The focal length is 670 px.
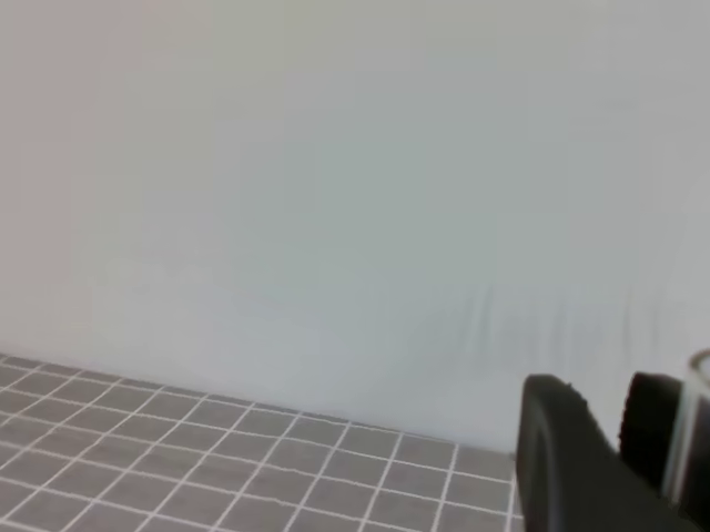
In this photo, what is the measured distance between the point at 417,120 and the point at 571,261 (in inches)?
6.02

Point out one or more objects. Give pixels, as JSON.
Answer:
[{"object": "test tube", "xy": [697, 422]}]

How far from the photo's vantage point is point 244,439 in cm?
57.2

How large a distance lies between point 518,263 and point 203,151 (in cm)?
27.3

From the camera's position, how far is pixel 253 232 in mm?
577

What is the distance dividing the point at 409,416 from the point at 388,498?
9.7 centimetres

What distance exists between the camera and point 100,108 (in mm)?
589

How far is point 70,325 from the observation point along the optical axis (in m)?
0.68

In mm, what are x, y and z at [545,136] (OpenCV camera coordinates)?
(141, -103, 472)

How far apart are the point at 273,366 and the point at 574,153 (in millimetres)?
312

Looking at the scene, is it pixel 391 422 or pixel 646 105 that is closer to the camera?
pixel 646 105

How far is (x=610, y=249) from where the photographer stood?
0.48 m

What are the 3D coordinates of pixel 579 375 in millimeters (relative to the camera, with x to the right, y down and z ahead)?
(181, 69, 520)

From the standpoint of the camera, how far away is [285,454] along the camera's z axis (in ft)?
1.80

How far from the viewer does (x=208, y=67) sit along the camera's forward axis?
21.26 inches

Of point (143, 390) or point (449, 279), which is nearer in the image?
point (449, 279)

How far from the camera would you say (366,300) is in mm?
561

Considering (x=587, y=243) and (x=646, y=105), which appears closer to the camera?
(x=646, y=105)
